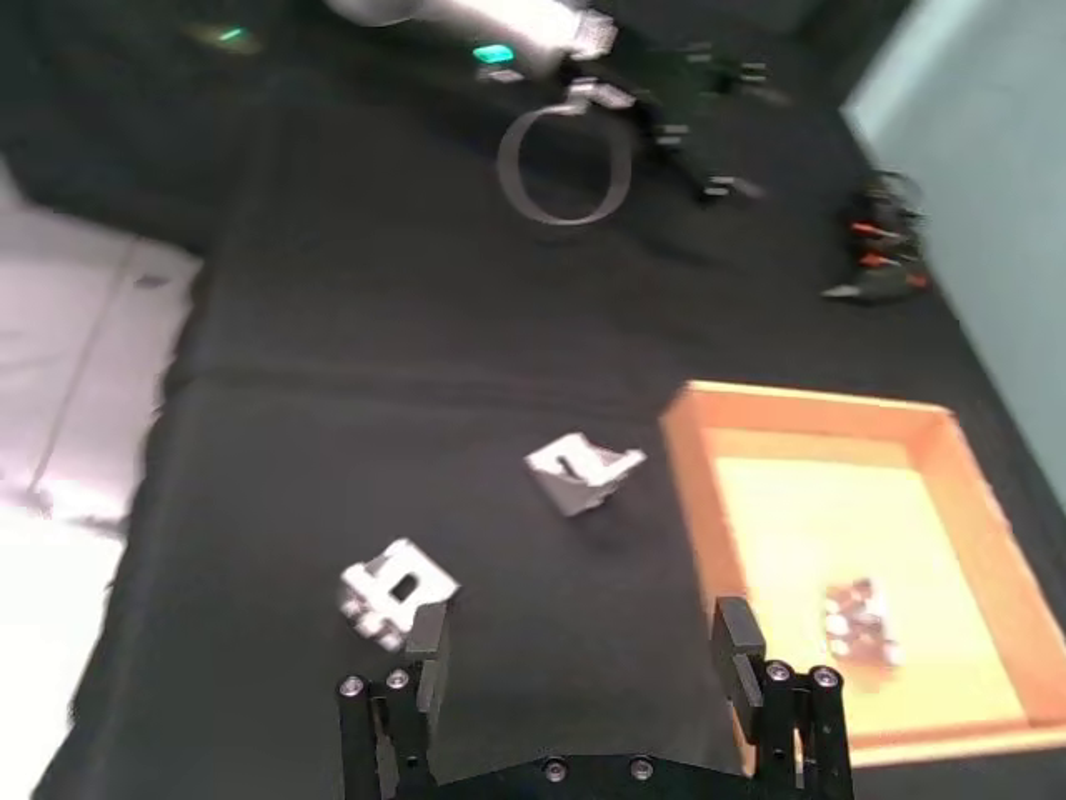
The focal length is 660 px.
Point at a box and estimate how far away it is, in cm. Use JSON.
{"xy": [811, 492], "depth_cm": 41.3}
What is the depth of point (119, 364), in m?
1.03
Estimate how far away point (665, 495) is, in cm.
37.7
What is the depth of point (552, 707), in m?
0.29
